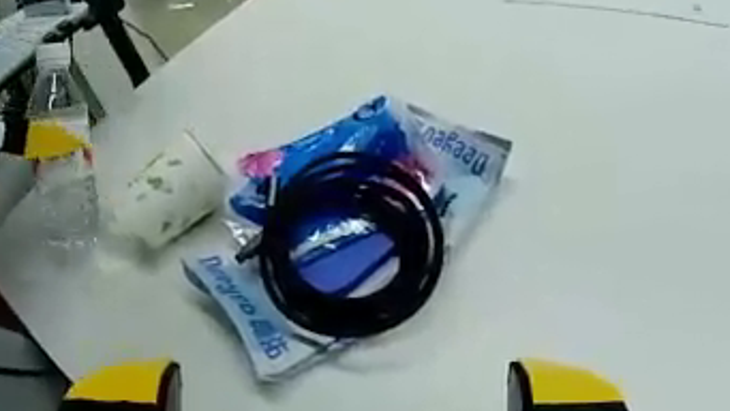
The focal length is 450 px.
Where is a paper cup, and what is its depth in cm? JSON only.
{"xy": [174, 193], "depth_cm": 31.5}
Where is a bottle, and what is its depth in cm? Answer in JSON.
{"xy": [65, 183], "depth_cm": 32.5}
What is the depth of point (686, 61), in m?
0.331
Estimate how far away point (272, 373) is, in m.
0.224
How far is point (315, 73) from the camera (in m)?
0.480
